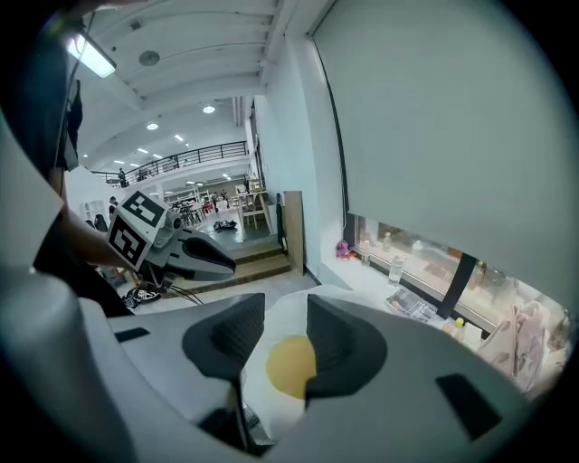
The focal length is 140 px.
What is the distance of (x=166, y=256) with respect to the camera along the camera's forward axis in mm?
152

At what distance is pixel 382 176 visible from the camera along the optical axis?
71.9 cm

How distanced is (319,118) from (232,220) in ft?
10.30

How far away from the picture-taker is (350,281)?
0.89 metres

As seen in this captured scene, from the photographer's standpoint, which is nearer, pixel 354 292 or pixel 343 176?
pixel 354 292

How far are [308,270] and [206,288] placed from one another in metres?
1.31

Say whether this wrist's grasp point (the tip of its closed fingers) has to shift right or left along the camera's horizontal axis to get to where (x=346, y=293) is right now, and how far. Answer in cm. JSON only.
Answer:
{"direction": "right", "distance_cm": 34.1}

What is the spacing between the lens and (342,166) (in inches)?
40.49

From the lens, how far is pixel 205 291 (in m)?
1.51

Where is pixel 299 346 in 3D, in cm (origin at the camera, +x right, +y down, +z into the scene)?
(5.9, 67.8, 63.9)

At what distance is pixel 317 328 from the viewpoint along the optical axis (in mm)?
94

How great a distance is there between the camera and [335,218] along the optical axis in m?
1.15

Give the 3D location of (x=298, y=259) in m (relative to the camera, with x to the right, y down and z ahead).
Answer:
(0.121, 0.392, 1.740)

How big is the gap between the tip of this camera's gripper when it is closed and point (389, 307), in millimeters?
809

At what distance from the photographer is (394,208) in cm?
68.8

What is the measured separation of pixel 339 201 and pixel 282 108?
1.23 meters

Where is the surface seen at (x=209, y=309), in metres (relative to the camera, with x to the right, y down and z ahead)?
(-0.044, 0.045, 0.063)

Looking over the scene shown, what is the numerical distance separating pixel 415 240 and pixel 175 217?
124.1 centimetres

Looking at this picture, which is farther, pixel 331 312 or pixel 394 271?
pixel 394 271

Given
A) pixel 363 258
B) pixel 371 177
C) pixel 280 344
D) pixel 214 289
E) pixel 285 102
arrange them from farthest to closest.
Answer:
pixel 214 289 > pixel 285 102 > pixel 363 258 > pixel 371 177 > pixel 280 344

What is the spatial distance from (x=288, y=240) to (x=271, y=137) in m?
1.60

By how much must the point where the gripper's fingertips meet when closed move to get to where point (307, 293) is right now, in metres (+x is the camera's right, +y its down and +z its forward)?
(0.124, 0.381, 0.756)

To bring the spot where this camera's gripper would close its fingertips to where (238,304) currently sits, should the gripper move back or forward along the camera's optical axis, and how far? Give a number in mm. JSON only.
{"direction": "back", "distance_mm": 29}

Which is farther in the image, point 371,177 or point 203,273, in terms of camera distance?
point 371,177

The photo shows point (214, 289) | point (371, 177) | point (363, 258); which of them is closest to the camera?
point (371, 177)

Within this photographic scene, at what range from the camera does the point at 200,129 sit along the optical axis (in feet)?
15.98

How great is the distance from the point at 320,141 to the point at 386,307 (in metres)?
1.19
